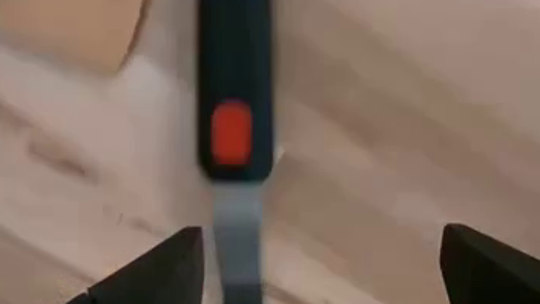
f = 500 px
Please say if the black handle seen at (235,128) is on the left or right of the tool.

left

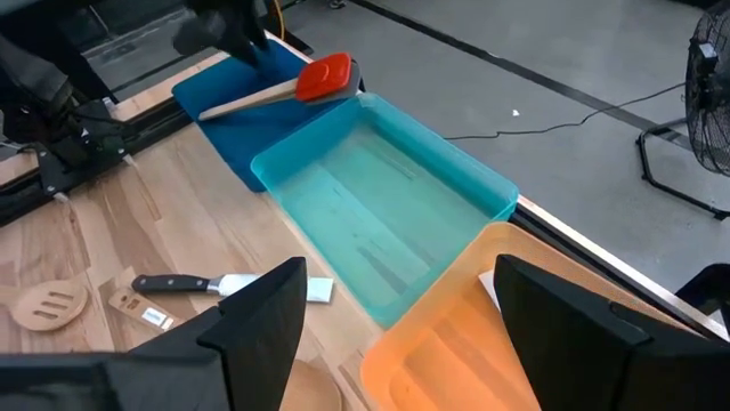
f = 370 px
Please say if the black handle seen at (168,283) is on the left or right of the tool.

left

